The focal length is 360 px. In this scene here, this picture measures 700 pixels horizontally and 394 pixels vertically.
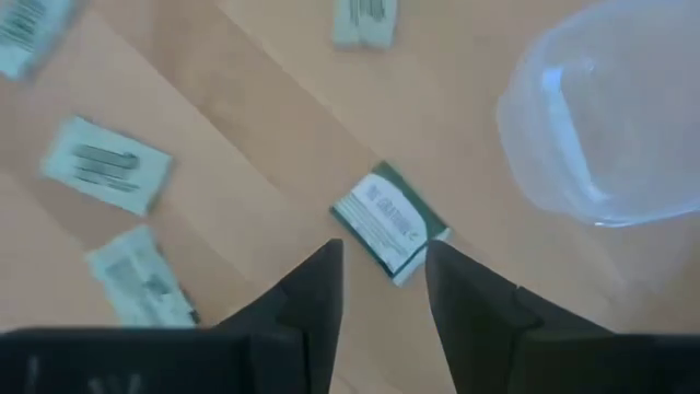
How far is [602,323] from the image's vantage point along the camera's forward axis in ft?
0.52

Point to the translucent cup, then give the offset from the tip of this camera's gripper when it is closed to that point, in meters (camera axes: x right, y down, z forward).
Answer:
(613,120), offset (0.119, -0.055, 0.064)

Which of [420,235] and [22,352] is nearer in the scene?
[22,352]

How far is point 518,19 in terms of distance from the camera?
0.566 feet

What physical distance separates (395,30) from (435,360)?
158 millimetres

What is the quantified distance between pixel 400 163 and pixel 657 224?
0.398ft

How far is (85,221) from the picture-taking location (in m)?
0.17

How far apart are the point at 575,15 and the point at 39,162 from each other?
0.28m

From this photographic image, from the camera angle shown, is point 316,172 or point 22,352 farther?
point 316,172

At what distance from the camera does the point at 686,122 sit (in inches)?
6.85

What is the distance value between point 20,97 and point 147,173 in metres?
0.08

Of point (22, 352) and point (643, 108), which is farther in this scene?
point (643, 108)

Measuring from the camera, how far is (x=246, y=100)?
17.4cm

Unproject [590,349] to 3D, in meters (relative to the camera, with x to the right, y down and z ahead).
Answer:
(0.030, 0.019, 0.044)

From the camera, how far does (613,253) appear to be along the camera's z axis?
160 mm

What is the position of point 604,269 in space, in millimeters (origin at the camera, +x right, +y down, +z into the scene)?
(116, 34, 160)

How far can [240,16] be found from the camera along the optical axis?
0.18m

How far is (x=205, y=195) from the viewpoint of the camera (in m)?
0.17
